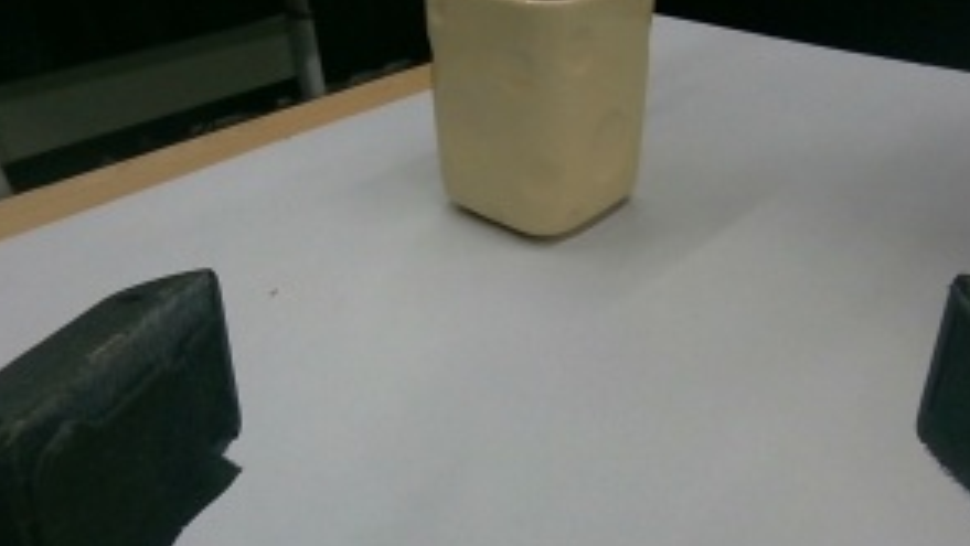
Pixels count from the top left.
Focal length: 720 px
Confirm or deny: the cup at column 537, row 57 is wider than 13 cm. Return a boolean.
false
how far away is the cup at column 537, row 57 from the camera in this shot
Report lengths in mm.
That's 290 mm.
